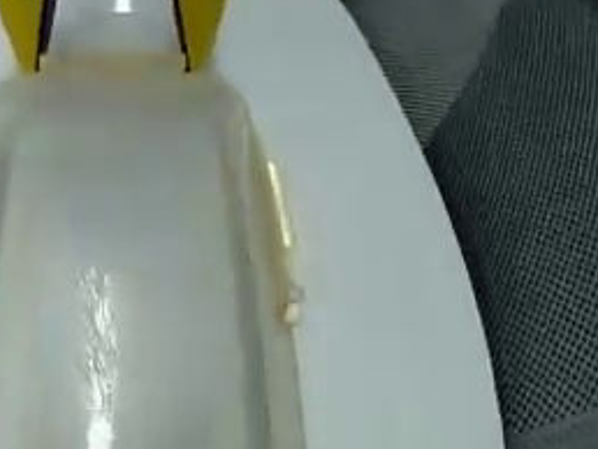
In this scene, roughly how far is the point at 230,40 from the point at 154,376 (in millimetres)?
212

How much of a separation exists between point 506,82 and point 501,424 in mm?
187

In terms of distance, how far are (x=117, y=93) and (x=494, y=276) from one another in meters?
0.198

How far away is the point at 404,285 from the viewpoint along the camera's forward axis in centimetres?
20.8

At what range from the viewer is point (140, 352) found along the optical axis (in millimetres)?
139

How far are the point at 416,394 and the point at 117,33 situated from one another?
9.47 inches

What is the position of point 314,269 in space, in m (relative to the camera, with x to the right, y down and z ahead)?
(0.006, 0.018, 0.197)

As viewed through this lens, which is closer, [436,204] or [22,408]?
[22,408]

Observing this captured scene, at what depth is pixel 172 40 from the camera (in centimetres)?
26.6

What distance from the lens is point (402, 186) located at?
9.64 inches

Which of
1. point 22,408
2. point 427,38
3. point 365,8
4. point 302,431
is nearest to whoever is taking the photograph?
point 22,408

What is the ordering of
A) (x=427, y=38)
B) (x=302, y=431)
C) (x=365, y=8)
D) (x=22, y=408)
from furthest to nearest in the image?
(x=365, y=8) → (x=427, y=38) → (x=302, y=431) → (x=22, y=408)

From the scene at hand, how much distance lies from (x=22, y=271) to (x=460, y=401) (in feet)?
0.569

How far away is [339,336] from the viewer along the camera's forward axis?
0.183 metres

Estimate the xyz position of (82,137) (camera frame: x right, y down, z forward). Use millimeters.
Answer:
(-82, -36, 177)

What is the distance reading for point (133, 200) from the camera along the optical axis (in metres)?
0.170

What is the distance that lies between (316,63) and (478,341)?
18.0cm

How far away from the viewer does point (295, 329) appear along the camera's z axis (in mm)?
175

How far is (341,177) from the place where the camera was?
0.768 ft

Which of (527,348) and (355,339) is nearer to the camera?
(355,339)

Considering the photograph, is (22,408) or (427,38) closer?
(22,408)

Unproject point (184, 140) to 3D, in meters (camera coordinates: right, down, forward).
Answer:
(-0.044, -0.034, 0.191)

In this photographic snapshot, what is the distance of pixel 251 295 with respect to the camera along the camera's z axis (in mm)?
167
